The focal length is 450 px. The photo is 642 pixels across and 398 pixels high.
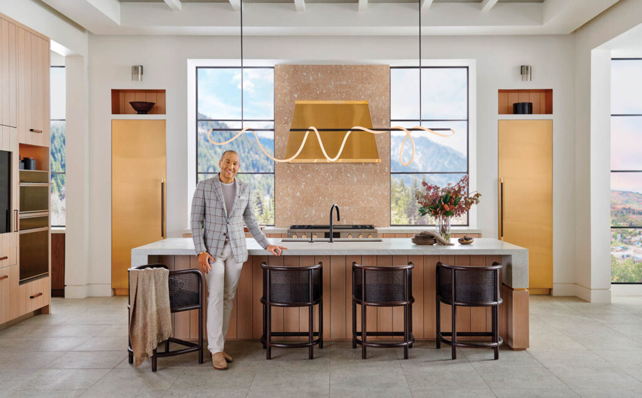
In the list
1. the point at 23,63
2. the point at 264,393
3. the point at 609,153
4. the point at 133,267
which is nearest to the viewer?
the point at 264,393

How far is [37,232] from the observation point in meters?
4.80

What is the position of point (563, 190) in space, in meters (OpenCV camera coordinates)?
(3.16, -0.11, 5.81)

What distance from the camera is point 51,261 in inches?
229

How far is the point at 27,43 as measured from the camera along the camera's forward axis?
465 cm

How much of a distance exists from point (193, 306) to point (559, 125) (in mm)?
5047

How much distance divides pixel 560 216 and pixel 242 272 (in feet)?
14.0

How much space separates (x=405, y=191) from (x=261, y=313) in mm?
3127

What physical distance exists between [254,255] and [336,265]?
723mm

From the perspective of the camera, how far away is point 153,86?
5.87m

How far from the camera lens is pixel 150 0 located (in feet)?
18.0

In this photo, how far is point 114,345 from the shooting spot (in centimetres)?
390

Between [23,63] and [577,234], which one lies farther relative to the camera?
[577,234]

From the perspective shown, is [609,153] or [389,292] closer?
[389,292]

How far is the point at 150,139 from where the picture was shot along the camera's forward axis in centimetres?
584

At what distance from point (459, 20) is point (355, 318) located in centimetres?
395

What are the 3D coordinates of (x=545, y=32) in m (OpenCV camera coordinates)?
(2.87, -2.13, 5.72)

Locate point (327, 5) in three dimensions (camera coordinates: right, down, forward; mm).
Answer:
(81, -2390, 5539)

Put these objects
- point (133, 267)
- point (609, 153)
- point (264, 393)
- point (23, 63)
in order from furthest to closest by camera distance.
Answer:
point (609, 153) → point (23, 63) → point (133, 267) → point (264, 393)

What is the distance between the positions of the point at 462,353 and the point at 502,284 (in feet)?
2.35

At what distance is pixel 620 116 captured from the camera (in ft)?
19.2

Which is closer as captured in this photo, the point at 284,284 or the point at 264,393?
the point at 264,393

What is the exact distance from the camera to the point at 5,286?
14.1ft
